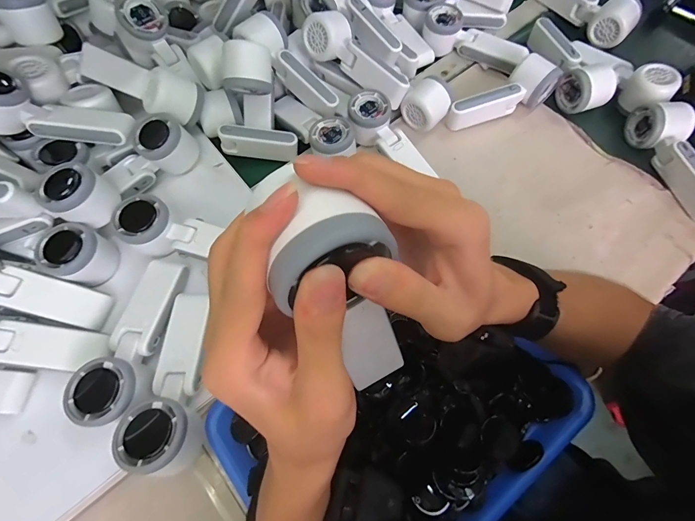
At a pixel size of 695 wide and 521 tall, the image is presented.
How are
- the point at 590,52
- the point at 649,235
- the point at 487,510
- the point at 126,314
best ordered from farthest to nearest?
the point at 590,52 > the point at 649,235 > the point at 126,314 > the point at 487,510

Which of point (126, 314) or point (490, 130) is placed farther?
point (490, 130)

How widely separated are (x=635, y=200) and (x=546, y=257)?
0.509 feet

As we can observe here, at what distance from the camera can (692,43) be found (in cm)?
56.4

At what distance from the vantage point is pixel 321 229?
0.14 metres

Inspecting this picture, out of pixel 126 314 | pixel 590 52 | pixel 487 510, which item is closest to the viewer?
pixel 487 510

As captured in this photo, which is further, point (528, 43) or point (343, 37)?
point (528, 43)

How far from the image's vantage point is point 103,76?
46.6 cm

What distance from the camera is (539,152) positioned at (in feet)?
1.61

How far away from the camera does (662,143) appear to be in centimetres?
45.7

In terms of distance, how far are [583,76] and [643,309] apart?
13.30 inches

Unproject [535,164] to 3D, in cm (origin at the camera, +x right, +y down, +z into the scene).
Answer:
(26.3, -13.5, 48.6)

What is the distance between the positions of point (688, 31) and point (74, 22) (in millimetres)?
982

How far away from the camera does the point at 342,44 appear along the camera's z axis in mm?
483

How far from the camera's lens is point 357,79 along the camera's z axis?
1.626 ft

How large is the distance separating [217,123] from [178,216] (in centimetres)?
15.0

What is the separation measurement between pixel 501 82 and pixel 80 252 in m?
0.60

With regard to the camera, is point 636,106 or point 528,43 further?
point 528,43

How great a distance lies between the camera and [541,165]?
485mm

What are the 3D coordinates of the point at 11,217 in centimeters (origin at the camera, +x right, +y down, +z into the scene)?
(-35.2, -4.6, 38.2)

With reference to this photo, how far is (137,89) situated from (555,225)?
576 millimetres

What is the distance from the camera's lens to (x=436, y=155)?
1.641 ft

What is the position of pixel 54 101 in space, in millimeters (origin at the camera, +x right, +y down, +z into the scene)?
(-361, -199, 446)
